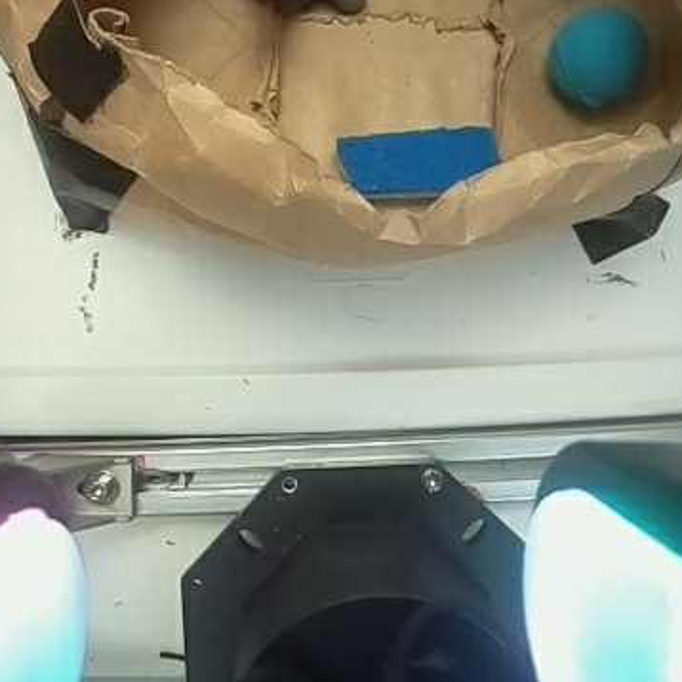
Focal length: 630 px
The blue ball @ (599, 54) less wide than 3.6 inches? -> yes
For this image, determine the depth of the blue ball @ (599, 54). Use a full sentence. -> Along the camera's viewing axis, the blue ball @ (599, 54) is 10.3 inches out.
